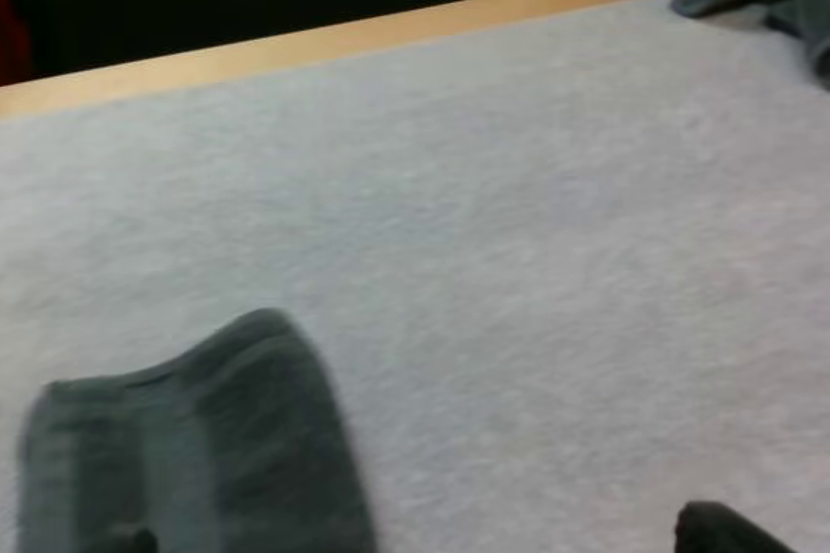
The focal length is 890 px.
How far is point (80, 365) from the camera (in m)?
0.445
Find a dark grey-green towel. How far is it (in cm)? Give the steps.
Location: (215, 447)
Edges: (18, 550), (350, 452)
Size in the image = √((350 - 18)² + (550 - 452)²) = 346 px
Real size ≈ 13.2 cm
Depth = focal length × real size / size in the image = 890 × 13.2 / 346 = 34.0 cm
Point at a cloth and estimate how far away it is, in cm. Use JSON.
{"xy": [798, 11], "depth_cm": 59.7}
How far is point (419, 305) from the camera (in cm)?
46.0
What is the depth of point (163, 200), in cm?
54.1
